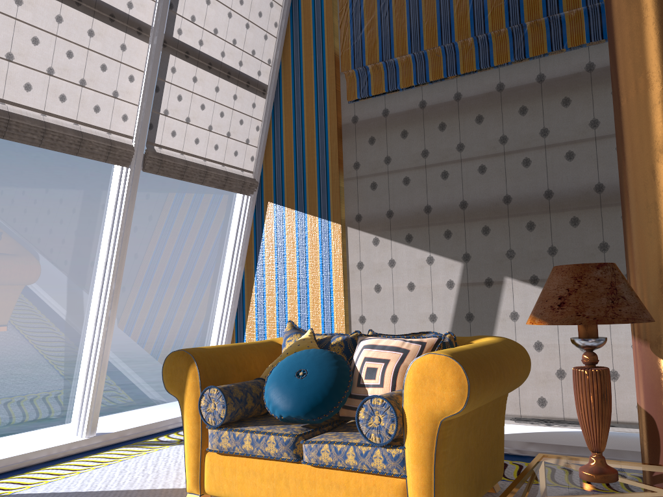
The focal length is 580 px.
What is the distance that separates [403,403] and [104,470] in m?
2.40

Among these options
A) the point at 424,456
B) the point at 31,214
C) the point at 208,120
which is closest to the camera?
the point at 424,456

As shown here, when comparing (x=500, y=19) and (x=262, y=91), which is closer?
(x=500, y=19)

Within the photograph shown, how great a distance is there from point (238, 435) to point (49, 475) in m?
1.67

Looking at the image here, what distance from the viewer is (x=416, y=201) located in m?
4.85

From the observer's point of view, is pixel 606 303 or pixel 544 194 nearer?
pixel 606 303

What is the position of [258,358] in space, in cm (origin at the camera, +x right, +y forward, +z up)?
(-45, 357, -68)

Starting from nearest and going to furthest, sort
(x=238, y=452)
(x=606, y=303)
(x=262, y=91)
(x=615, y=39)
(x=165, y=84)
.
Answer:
(x=606, y=303) < (x=615, y=39) < (x=238, y=452) < (x=165, y=84) < (x=262, y=91)

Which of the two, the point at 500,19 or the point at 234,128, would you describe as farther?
the point at 234,128

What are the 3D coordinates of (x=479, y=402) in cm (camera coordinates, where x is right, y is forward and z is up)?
(64, 246, -66)

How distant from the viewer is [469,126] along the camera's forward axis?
4655mm

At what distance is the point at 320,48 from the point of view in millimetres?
5448

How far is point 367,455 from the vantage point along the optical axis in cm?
253

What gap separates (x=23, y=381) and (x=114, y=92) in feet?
79.4

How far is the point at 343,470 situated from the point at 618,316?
4.60ft

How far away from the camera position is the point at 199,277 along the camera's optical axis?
98.5 feet

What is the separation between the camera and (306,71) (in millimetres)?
5516

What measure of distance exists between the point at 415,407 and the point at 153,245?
2777 centimetres

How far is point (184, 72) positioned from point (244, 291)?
7.00ft

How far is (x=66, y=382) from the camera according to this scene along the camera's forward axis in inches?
1017

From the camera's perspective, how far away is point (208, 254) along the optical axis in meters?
30.4

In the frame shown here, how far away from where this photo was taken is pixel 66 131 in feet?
12.9

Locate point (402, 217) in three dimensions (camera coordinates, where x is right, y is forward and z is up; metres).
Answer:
(0.60, 4.91, 0.26)
